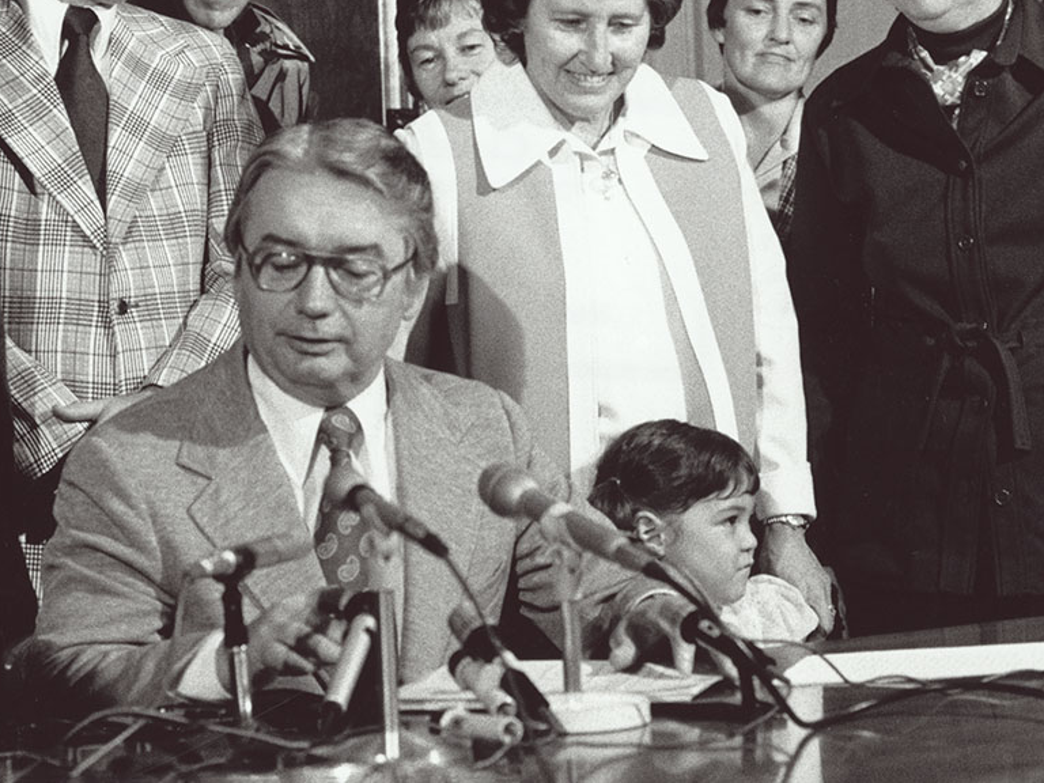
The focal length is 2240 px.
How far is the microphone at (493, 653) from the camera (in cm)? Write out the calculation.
Edge pixels: (458, 604), (550, 732)
Actual size parallel to the image plane ≈ 15.9 cm
Size in pixels = √((550 - 458)² + (732 - 604)²) = 158 px
Depth = focal length × actual size / size in pixels = 2240 × 15.9 / 158 = 225.4 cm
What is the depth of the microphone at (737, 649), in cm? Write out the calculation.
Edge pixels: (687, 614), (780, 679)
Actual size parallel to the image plane ≈ 11.7 cm
Size in pixels = √((780 - 687)² + (679 - 614)²) = 113 px
Depth = focal length × actual size / size in pixels = 2240 × 11.7 / 113 = 231.9 cm
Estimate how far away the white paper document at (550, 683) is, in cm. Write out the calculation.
Edge pixels: (400, 687), (718, 677)
Actual size parallel to the image plane ≈ 35.0 cm
Size in pixels = √((718 - 400)² + (687 - 677)²) = 318 px
Depth = focal length × actual size / size in pixels = 2240 × 35.0 / 318 = 246.5 cm
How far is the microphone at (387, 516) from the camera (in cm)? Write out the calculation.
Edge pixels: (331, 473), (434, 557)
Actual size parallel to the image plane ≈ 12.0 cm
Size in pixels = √((434 - 331)² + (557 - 473)²) = 133 px
Depth = focal length × actual size / size in pixels = 2240 × 12.0 / 133 = 202.1 cm
